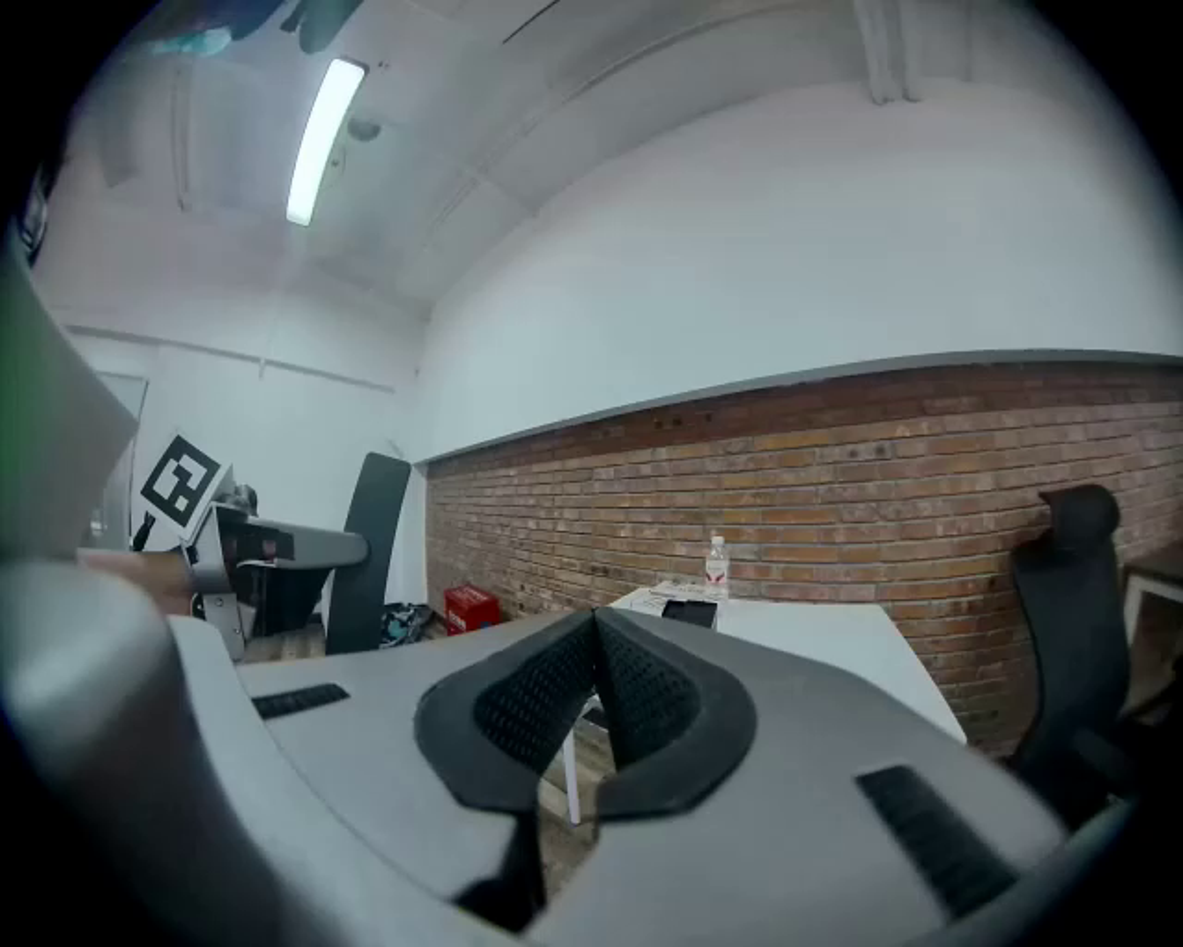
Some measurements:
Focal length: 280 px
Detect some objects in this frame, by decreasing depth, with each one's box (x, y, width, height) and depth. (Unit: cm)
red box: [444, 584, 57, 52], 134.6 cm
clear plastic bottle: [704, 536, 26, 63], 71.1 cm

